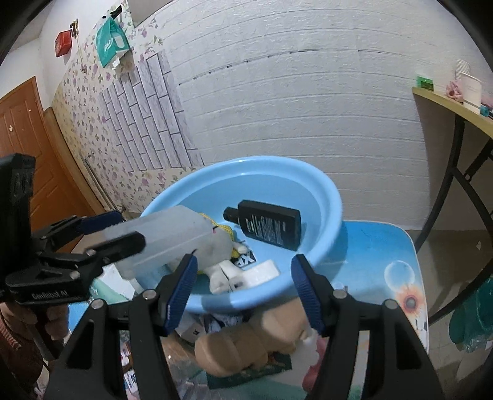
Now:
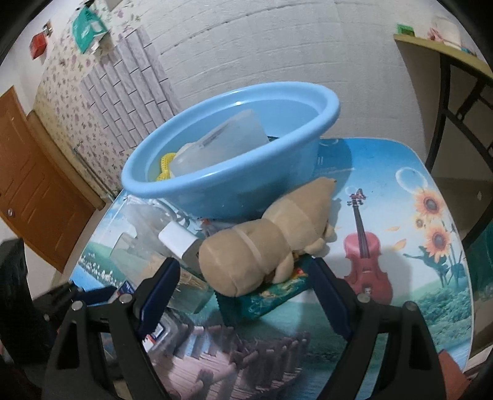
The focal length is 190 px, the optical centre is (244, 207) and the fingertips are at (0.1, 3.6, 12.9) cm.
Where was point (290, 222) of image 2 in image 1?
[269, 335]
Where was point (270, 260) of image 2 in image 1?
[248, 361]
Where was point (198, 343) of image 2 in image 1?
[188, 394]
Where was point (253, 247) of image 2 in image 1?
[237, 354]
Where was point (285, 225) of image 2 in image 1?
[265, 336]
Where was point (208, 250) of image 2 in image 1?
[202, 348]
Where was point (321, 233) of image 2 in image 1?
[294, 340]
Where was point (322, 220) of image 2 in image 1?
[298, 333]
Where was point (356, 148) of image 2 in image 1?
[354, 235]
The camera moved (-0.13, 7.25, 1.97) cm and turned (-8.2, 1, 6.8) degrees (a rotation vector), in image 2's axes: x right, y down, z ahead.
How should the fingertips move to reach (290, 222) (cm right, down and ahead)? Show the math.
In image 1: (269, 335)
Lens distortion: too large to triangulate
Estimated depth ≈ 12.5 cm
Right of the camera = (x − centre x) × depth / focal length = (290 − 244) × 12.5 / 190 = 3.0 cm
Down from the camera = (y − centre y) × depth / focal length = (222 − 207) × 12.5 / 190 = 1.0 cm
Offset = (right, down, depth) − fingertips = (3.0, 1.0, 12.5) − (0.1, 3.6, 12.9) = (2.9, -2.6, -0.4) cm
Would the fingertips close on that exact spot? no
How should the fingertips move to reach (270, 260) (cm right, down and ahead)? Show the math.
In image 1: (248, 361)
Lens distortion: too large to triangulate
Estimated depth ≈ 11.4 cm
Right of the camera = (x − centre x) × depth / focal length = (270 − 244) × 11.4 / 190 = 1.6 cm
Down from the camera = (y − centre y) × depth / focal length = (260 − 207) × 11.4 / 190 = 3.2 cm
Offset = (right, down, depth) − fingertips = (1.6, 3.2, 11.4) − (0.1, 3.6, 12.9) = (1.5, -0.4, -1.5) cm
Would the fingertips close on that exact spot? yes
